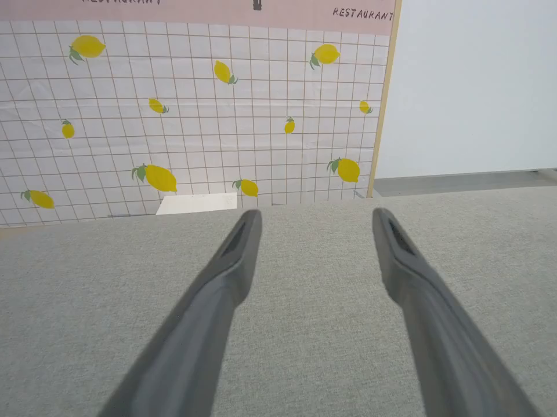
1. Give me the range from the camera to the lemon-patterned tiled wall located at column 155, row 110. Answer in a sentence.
That's 790 mm.
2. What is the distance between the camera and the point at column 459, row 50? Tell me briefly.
Depth: 960 mm.
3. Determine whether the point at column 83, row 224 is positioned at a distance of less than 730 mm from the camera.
Yes.
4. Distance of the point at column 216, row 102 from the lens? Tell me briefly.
Estimated at 798 mm.
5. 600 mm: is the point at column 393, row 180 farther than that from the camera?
Yes.
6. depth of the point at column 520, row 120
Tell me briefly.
About 1138 mm.
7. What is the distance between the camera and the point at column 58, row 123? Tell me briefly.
About 778 mm.
